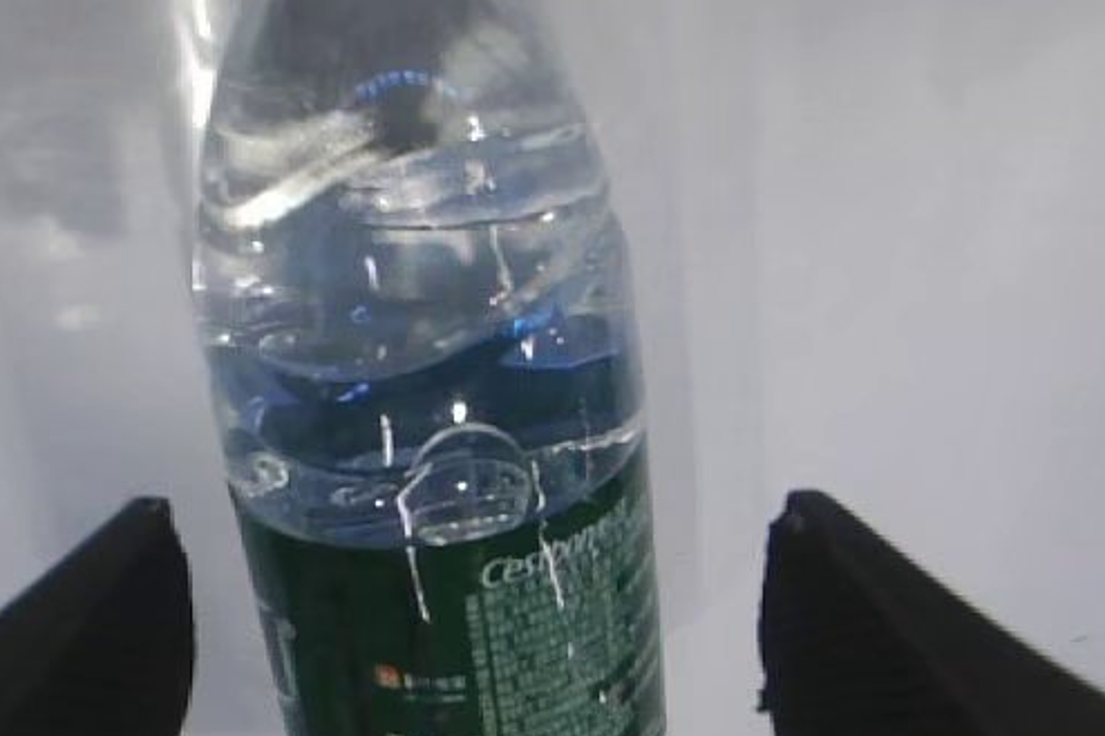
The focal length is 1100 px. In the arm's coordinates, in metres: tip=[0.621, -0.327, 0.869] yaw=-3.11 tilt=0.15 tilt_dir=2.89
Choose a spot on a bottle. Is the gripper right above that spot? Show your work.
Bottle: at (417, 303)
Where the gripper would land: (454, 451)
Error right in the image ≈ -0.003 m
Error up in the image ≈ 0.017 m
Image right, in the arm's axes = (cos(yaw), sin(yaw)) = (cos(-3.11), sin(-3.11)) = (-1.000, -0.032)
Image up, in the arm's axes = (-sin(yaw), cos(yaw)) = (0.032, -1.000)
Move = error right × image right + error up × image up = -0.003 × (-1.000, -0.032) + 0.017 × (0.032, -1.000) = (0.004, -0.017) m
Target = tip + move = (0.621, -0.327) + (0.004, -0.017) = (0.625, -0.344) m
Length of the move = √(0.004² + (-0.017)²) = 0.017 m
Lined up (within 0.02 m)? 0.017 < 0.02, so yes
